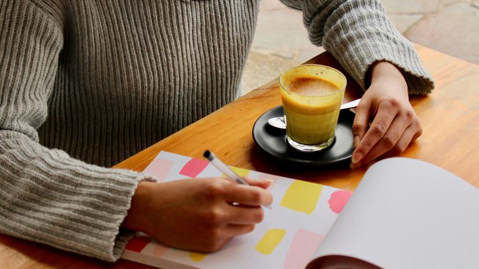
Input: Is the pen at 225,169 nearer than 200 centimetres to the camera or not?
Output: Yep
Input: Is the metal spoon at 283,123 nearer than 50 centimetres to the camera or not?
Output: Nope
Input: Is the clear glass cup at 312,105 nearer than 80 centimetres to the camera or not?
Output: Nope
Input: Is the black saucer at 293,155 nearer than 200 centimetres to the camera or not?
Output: Yep
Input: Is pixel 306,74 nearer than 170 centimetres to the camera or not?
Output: Yep
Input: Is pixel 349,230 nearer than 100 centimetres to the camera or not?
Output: Yep
